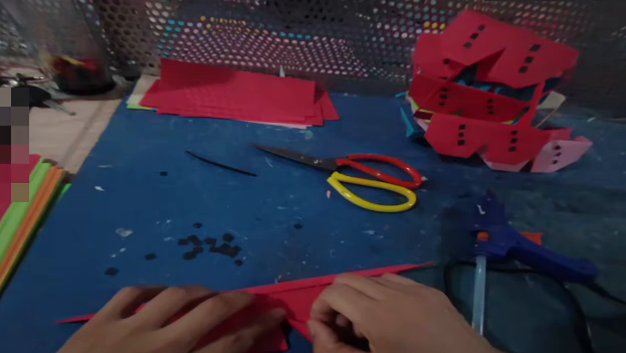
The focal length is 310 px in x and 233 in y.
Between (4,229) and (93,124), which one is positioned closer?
(4,229)

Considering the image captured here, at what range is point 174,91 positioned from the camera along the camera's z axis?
0.445m

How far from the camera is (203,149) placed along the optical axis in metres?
0.363

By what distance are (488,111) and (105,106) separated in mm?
469

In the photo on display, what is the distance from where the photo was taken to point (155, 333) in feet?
0.500

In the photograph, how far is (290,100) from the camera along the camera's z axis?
468 mm

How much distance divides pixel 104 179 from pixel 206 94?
0.215m

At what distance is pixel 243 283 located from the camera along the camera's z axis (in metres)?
0.235

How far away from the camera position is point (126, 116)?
0.396m

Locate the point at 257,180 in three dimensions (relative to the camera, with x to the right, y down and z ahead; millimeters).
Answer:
(-59, 8, 337)

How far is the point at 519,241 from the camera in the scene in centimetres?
29.4

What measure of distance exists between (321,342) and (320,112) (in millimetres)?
380

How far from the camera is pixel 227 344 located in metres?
0.165

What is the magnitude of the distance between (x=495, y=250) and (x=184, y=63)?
0.493 meters

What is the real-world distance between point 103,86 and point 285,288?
0.407 metres

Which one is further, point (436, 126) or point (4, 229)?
point (436, 126)

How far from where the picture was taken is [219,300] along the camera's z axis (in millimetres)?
176

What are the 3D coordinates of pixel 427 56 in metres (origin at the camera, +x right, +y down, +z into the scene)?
(0.136, -0.184, 0.422)

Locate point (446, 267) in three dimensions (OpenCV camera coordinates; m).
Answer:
(0.123, 0.111, 0.278)

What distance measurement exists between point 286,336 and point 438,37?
0.441 metres
